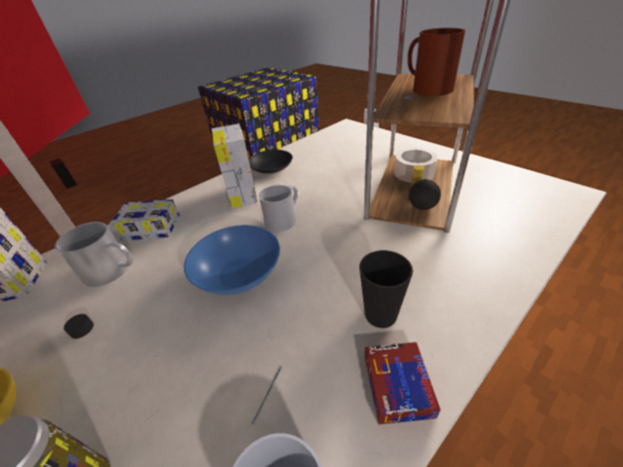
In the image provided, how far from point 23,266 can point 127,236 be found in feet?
0.590

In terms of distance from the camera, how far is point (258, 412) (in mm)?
406

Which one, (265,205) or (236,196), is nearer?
(265,205)

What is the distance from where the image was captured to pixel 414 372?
0.405 metres

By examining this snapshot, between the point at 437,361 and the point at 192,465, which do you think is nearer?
the point at 192,465

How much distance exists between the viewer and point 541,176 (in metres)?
0.781

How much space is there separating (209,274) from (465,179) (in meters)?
0.650

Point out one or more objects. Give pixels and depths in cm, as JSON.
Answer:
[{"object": "ball", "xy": [424, 195], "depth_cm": 65.6}, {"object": "cup", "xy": [384, 298], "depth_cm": 43.0}, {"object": "bowl", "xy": [232, 260], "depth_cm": 62.7}, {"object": "mug", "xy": [436, 60], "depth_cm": 59.2}]

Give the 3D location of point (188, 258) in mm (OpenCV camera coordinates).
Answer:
(-223, 45, 574)

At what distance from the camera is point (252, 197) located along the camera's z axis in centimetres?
77.6

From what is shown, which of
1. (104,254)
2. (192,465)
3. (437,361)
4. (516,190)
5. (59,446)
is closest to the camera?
(59,446)

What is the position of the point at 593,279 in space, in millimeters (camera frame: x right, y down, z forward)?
(1483, 243, 1666)

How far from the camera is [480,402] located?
1251 millimetres

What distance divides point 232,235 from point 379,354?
1.193 ft

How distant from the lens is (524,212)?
679 mm

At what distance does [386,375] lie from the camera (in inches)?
15.93

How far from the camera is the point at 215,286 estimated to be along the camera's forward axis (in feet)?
1.878

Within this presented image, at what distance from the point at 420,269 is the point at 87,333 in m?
0.578
